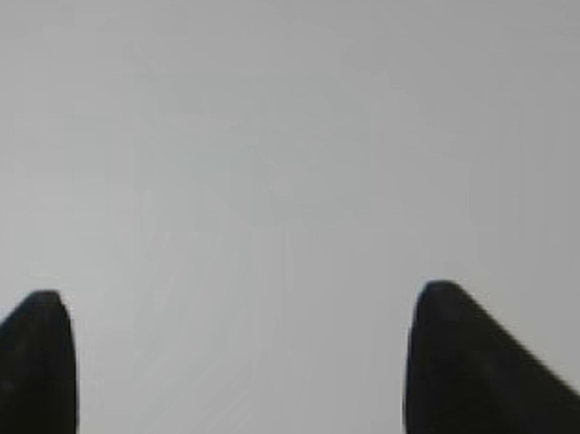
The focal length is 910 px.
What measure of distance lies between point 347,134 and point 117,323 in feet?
0.405

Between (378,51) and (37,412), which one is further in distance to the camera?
(378,51)

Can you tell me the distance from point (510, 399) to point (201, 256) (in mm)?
270

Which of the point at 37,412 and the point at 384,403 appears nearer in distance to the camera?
the point at 37,412

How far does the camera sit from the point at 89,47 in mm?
394

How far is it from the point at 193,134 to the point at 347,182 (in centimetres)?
6.7

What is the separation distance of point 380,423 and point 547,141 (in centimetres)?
14.2

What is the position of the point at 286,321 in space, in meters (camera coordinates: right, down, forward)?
(-0.001, 0.039, 0.346)

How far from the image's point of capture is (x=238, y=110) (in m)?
0.385

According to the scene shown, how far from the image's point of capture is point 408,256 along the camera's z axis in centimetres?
36.1

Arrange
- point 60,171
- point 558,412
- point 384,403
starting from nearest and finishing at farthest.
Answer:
point 558,412, point 384,403, point 60,171

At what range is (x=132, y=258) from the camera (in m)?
0.352

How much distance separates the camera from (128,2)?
1.333 feet

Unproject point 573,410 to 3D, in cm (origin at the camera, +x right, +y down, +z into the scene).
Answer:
(2.7, 1.8, 9.0)

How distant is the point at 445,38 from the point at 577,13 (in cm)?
6.4

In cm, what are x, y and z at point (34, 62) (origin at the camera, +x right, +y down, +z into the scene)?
(-11.1, -6.7, 38.9)

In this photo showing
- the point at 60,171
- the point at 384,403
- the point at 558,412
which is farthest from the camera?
the point at 60,171

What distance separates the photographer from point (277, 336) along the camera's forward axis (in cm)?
34.3

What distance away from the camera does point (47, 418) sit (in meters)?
0.104

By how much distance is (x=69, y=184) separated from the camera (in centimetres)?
36.4

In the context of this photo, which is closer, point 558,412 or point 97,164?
point 558,412

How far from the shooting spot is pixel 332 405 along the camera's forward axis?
0.334 m

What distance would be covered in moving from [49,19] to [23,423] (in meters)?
0.333
